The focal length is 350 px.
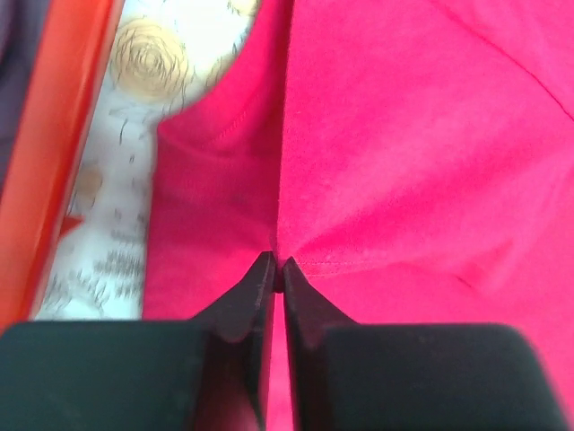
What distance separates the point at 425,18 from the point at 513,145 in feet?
0.300

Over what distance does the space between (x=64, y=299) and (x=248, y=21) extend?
17.2cm

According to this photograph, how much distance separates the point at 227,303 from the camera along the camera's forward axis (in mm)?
91

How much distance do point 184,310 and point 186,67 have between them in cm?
12.7

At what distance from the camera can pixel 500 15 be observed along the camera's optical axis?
18.6cm

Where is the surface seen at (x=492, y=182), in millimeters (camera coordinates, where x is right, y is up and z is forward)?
(127, 21, 207)

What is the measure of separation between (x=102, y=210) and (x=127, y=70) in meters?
0.070

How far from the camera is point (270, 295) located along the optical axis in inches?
4.43

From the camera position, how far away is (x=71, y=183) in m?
0.112

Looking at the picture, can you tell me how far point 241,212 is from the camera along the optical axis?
0.185 m

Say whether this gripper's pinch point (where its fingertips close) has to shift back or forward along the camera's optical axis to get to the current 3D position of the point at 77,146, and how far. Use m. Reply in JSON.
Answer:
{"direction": "back", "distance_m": 0.044}

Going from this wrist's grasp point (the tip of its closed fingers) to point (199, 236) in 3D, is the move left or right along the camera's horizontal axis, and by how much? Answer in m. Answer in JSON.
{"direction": "left", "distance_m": 0.041}

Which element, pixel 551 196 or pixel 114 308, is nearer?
pixel 114 308

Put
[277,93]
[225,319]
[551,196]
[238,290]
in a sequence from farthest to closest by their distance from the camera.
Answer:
[551,196] > [277,93] > [238,290] > [225,319]

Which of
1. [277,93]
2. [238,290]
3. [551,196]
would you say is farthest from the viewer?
[551,196]

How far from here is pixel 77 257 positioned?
182 mm

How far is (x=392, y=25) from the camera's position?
0.177 meters

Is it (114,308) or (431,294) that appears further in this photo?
(431,294)

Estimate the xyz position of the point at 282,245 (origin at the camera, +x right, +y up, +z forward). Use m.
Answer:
(0.002, -0.014, 0.180)

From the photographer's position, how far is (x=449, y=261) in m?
0.218

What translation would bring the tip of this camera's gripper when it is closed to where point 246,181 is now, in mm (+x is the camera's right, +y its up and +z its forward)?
(-16, 37, 34)

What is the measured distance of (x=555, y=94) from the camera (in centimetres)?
20.4

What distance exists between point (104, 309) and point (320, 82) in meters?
0.166

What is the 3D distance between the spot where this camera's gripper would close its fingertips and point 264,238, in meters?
0.042

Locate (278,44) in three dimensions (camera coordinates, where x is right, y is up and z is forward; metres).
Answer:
(-0.001, 0.085, 0.172)

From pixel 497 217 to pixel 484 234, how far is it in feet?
0.042

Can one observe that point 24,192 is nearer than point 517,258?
Yes
